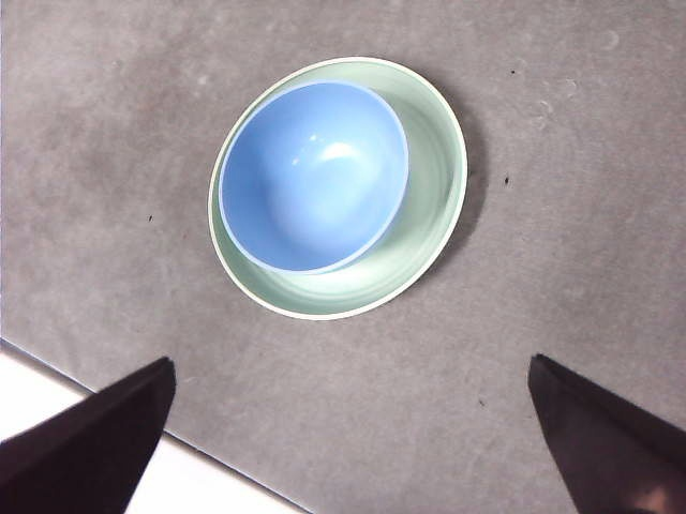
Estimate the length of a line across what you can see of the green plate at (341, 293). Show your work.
Actual size ~ 19.8 cm
Edges: (239, 286), (436, 90)
Apparent size = sqrt((436 - 239)**2 + (286 - 90)**2) = 278 px
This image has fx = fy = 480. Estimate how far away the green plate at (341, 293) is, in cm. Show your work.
Depth = focal length * actual size / apparent size = 480 * 19.8 / 278 = 34.2 cm
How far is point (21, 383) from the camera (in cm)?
43.8
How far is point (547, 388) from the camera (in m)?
0.111
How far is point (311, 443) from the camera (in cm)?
33.6
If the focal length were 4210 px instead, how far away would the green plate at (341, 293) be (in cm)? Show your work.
Depth = focal length * actual size / apparent size = 4210 * 19.8 / 278 = 299.8 cm
